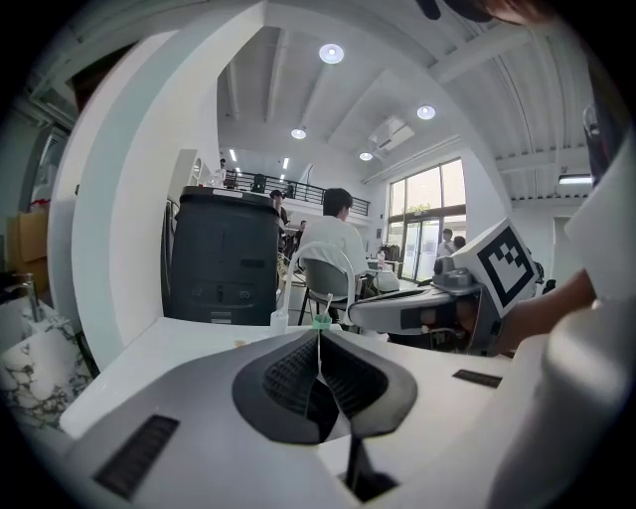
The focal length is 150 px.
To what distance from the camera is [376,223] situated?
6921 mm

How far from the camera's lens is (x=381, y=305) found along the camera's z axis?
0.14 m

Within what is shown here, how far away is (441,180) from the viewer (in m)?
4.09

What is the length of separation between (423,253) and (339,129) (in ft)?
18.62

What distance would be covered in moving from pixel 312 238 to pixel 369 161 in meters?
7.54

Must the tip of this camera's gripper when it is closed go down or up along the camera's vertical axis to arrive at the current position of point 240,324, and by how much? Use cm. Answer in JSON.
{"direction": "down", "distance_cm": 30.7}

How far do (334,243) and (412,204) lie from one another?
623.6 cm

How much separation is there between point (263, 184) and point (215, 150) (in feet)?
11.44

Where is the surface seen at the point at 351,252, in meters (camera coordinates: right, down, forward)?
(0.207, -0.017, 0.912)

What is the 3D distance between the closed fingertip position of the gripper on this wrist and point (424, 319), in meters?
0.09

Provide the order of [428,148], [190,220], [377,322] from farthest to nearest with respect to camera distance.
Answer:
[428,148] > [190,220] > [377,322]

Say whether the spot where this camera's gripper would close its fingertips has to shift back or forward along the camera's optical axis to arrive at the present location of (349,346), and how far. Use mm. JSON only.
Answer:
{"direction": "back", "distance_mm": 32}

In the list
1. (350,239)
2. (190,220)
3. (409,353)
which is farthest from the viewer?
(350,239)

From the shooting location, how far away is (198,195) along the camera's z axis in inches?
20.68

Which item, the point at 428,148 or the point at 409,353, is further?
the point at 428,148

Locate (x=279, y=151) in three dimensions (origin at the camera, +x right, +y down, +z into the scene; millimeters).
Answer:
(-1515, -4118, 5191)

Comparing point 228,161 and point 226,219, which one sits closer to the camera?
point 226,219

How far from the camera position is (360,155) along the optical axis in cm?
561.5

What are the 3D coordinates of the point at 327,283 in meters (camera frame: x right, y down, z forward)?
(0.066, 0.200, 1.012)

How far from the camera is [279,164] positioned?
18.527 ft

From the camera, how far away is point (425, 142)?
3711 mm

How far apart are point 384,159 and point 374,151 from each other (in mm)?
681

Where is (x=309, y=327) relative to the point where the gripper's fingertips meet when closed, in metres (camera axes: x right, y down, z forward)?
(-0.040, 0.232, 0.441)

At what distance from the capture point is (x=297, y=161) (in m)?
5.73

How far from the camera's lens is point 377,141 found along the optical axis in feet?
15.38

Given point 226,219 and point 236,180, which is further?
point 236,180

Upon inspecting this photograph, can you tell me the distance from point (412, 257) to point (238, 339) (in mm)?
6392
